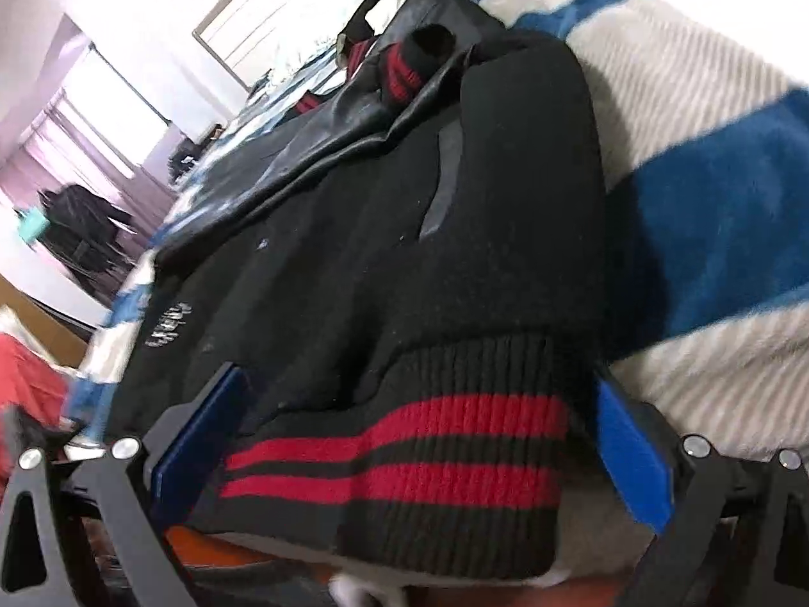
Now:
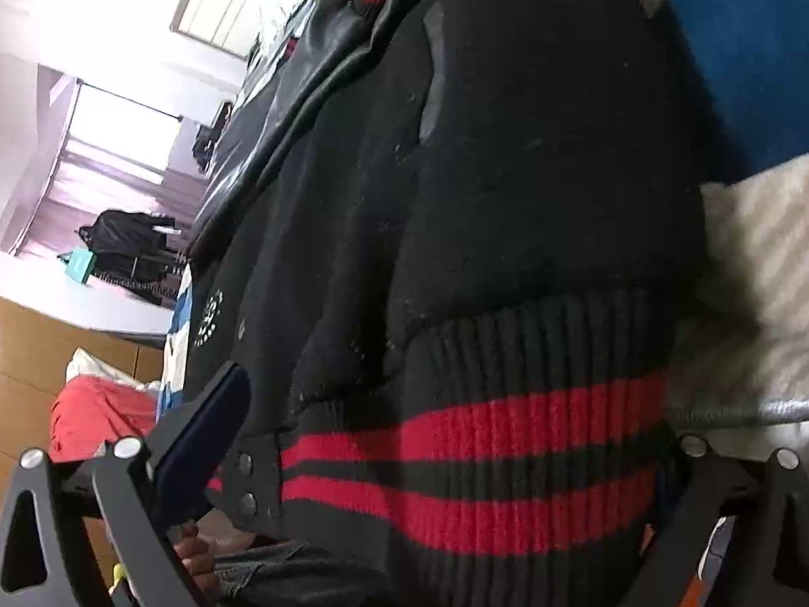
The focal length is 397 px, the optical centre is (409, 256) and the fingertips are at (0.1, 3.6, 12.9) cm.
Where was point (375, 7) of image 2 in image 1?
[400, 104]
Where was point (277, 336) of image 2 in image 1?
[251, 358]
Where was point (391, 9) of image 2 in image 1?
[413, 112]
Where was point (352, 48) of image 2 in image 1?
[370, 132]
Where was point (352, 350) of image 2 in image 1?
[334, 375]
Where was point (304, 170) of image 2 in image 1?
[301, 225]
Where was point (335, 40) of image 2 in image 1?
[357, 119]
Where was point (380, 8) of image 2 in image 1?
[405, 107]
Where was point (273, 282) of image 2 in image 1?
[256, 311]
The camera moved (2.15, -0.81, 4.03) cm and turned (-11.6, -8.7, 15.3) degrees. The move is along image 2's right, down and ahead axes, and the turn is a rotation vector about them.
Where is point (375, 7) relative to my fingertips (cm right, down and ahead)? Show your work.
Same point in image 1: (400, 104)
Lens distortion: too large to triangulate
Estimated depth ≈ 25.6 cm
Right of the camera ≈ -2.6 cm
Down from the camera ≈ -18.8 cm
Offset = (right, down, depth) − fingertips = (-2.6, -18.8, 25.6) − (0.1, 3.6, 12.9) = (-2.7, -22.4, 12.7) cm
Between the fingers? no
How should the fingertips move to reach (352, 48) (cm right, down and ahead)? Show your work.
Same point in image 1: (370, 132)
Lens distortion: too large to triangulate
Estimated depth ≈ 27.9 cm
Right of the camera ≈ -4.5 cm
Down from the camera ≈ -16.3 cm
Offset = (right, down, depth) − fingertips = (-4.5, -16.3, 27.9) − (0.1, 3.6, 12.9) = (-4.6, -19.9, 15.0) cm
Between the fingers? no
